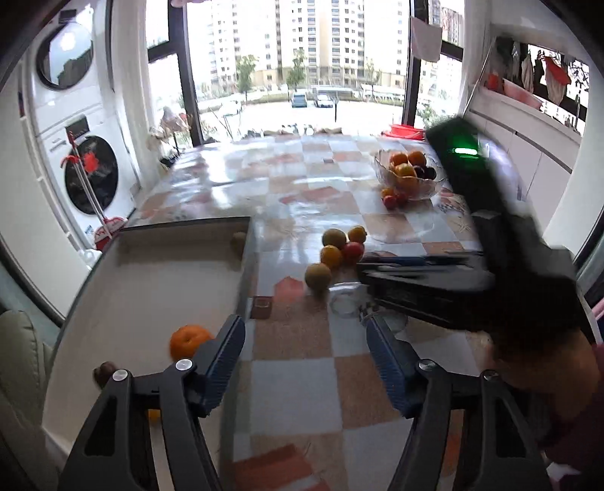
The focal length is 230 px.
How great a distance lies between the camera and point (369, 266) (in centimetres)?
19.4

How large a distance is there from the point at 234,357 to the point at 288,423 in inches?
3.48

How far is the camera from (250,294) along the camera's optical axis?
0.733 feet

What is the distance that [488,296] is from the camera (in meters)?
0.079

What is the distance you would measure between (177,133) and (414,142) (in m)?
1.537

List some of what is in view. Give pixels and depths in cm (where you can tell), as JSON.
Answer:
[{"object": "glass bowl", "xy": [433, 188]}, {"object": "small dark fruit", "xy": [105, 371]}, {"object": "white tray", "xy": [150, 286], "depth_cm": 22.4}, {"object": "small brown block", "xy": [261, 306], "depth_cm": 21.4}]

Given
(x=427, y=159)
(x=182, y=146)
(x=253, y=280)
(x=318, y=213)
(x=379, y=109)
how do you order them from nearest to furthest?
(x=253, y=280)
(x=318, y=213)
(x=427, y=159)
(x=182, y=146)
(x=379, y=109)

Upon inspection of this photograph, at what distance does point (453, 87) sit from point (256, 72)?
224.8 cm

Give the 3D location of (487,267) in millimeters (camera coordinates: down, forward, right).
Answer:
(4, 82, 83)

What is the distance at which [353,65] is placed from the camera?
213.7 centimetres

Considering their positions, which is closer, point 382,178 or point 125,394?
point 125,394

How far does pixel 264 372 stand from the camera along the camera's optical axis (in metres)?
0.169

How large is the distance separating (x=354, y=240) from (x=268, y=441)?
218 millimetres

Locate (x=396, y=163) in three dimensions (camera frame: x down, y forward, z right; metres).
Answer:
(-0.167, 0.365, 0.163)

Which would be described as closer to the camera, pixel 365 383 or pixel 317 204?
pixel 365 383

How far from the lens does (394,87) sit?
7.056ft

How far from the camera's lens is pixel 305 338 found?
0.190 metres

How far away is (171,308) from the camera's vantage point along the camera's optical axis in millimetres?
205
